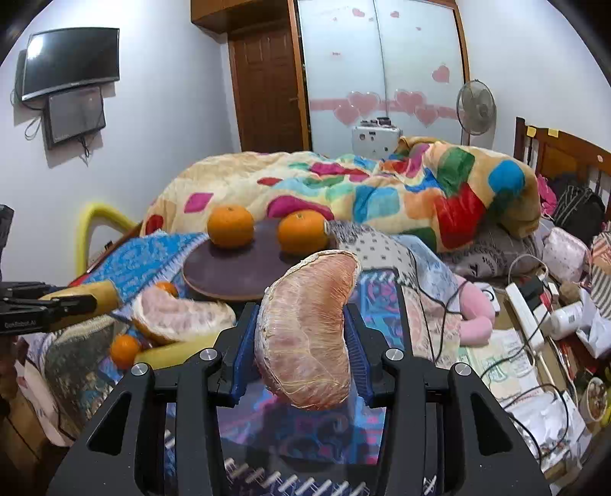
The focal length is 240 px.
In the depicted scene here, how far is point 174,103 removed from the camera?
1516 mm

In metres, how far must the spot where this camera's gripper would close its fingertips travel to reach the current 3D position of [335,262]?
0.04

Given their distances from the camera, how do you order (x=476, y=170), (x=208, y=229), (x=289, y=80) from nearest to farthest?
(x=208, y=229) → (x=476, y=170) → (x=289, y=80)

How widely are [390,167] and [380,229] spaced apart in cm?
60.3

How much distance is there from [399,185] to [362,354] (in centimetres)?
62.6

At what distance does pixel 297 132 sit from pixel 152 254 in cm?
249.2

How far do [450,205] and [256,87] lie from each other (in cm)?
263.4

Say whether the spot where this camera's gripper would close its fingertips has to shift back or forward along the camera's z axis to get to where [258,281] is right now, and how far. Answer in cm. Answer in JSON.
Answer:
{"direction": "forward", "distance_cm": 12.6}

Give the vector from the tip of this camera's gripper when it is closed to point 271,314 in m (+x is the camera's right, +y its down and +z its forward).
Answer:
(-0.013, -0.009, -0.026)

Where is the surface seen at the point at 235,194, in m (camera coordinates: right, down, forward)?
(-0.180, -0.166, 0.639)

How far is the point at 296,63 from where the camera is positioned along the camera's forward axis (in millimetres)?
1546

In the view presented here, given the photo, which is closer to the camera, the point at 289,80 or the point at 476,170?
the point at 476,170

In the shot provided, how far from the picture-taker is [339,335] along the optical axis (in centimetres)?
10.5

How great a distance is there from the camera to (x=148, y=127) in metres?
1.30

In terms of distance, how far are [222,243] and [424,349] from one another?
26.7 centimetres

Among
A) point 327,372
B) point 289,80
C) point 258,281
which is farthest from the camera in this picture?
point 289,80

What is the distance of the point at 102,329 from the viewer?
0.658 ft

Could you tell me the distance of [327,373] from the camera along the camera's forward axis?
0.09m

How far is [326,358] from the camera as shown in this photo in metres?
0.09

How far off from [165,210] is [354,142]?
1.40 meters

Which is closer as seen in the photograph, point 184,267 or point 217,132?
point 184,267

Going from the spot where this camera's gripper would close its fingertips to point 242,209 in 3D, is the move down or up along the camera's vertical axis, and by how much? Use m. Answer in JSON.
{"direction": "up", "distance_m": 0.097}

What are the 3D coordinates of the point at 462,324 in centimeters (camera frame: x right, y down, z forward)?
(29.5, 13.0, 33.8)

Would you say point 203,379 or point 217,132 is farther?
point 217,132

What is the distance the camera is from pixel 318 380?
0.09 meters

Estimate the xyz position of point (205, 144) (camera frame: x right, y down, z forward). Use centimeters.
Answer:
(-94.8, -110.7, 208.4)

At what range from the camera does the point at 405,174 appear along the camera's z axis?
2.729 feet
